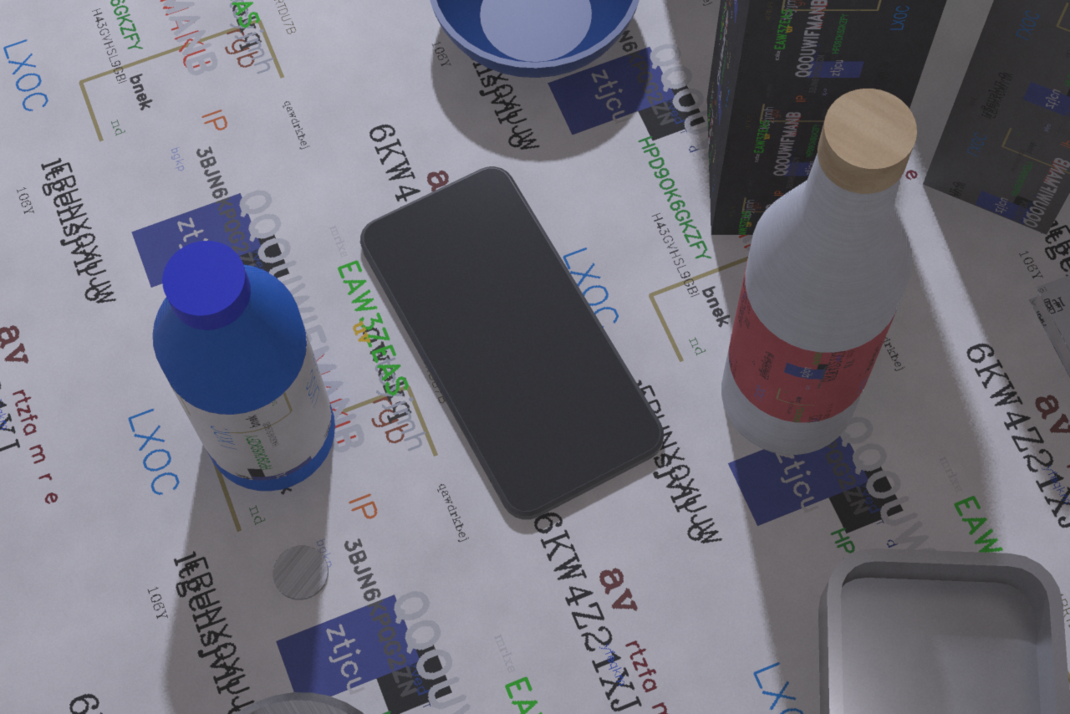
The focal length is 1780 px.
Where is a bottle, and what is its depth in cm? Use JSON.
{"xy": [822, 283], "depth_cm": 63.6}
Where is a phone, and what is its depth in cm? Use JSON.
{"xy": [511, 343], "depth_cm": 79.3}
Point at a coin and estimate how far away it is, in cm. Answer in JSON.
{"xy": [300, 573], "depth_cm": 76.0}
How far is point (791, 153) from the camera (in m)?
0.749
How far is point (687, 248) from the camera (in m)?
0.819
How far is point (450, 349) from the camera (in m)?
0.792
